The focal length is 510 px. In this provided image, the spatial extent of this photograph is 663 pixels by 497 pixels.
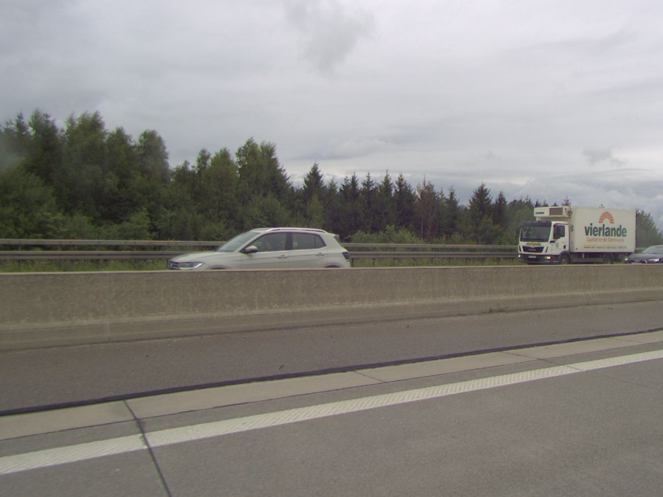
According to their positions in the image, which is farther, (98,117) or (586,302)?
(98,117)

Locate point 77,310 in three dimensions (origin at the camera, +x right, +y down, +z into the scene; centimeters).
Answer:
(-328, 77, 691)

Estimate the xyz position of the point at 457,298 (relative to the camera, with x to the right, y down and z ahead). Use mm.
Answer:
(2447, 922, 9843)

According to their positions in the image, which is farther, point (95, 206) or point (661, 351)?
point (95, 206)

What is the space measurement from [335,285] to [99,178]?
43268 millimetres

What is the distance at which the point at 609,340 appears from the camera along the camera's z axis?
7.73 meters

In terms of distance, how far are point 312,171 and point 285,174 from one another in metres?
6.79

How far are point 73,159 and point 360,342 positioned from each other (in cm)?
4830

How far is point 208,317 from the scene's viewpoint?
25.1ft

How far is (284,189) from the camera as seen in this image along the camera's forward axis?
53.2 metres

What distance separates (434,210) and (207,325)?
63787 mm

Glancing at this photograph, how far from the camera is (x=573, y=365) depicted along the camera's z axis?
605 centimetres

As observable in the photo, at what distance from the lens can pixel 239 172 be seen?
53865 mm

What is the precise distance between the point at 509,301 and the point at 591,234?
20.8m

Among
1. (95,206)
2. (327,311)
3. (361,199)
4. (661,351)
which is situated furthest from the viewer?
(361,199)

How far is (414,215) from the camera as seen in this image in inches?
2767

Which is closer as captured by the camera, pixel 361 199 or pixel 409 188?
pixel 361 199

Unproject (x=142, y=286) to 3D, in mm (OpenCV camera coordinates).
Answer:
(-2596, 493, 7252)

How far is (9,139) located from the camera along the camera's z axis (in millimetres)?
43741

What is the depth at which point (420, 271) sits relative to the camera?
31.3 ft

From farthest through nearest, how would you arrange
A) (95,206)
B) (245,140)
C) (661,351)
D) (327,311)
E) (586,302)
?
1. (245,140)
2. (95,206)
3. (586,302)
4. (327,311)
5. (661,351)

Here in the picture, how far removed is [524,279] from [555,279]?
3.38 ft

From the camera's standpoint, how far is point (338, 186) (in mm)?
72838
